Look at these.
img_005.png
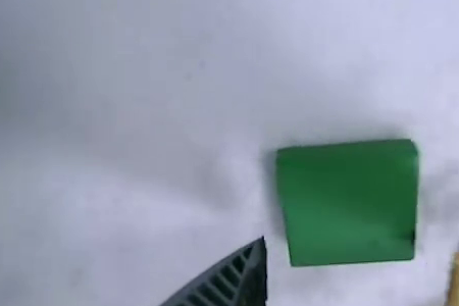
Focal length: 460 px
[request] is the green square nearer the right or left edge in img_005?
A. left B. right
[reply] B. right
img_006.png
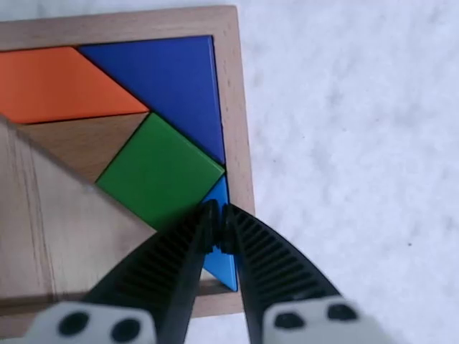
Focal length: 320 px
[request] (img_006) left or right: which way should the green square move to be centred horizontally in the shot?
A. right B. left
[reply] A. right
